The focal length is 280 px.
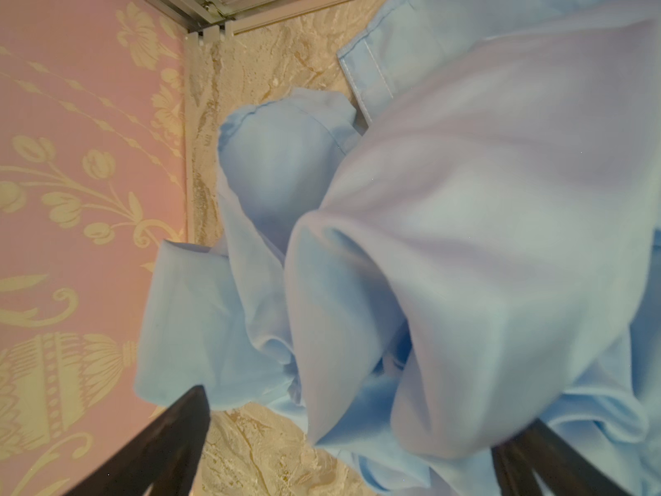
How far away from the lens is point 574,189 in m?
0.065

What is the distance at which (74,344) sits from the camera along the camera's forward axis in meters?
0.240

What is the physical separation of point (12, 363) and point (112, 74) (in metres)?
0.224

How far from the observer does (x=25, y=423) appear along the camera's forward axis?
0.219 m

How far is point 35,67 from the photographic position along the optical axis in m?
0.205

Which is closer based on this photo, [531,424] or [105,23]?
[531,424]

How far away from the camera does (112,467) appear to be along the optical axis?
0.209 feet

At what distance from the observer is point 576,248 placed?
0.063 m

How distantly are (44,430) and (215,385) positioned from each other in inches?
7.12

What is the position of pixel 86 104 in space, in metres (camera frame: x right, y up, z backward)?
(-0.198, 0.110, -0.233)

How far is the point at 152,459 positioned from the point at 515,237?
0.336 feet

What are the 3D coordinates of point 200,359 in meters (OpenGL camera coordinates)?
(-0.070, -0.057, -0.155)

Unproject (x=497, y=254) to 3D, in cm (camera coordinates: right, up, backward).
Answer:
(4.0, -0.1, -6.6)

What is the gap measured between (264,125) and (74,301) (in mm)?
214

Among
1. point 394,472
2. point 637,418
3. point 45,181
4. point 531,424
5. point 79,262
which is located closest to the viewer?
point 531,424

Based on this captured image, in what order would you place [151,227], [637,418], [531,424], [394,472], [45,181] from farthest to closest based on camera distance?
[151,227]
[45,181]
[394,472]
[637,418]
[531,424]

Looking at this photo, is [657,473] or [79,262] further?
[79,262]

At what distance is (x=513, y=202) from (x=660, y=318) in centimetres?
11.1

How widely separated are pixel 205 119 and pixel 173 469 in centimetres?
26.9

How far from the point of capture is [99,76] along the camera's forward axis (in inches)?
9.40

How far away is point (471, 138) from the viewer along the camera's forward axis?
0.077m

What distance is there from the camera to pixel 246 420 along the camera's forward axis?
286 mm

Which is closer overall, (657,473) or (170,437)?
(170,437)
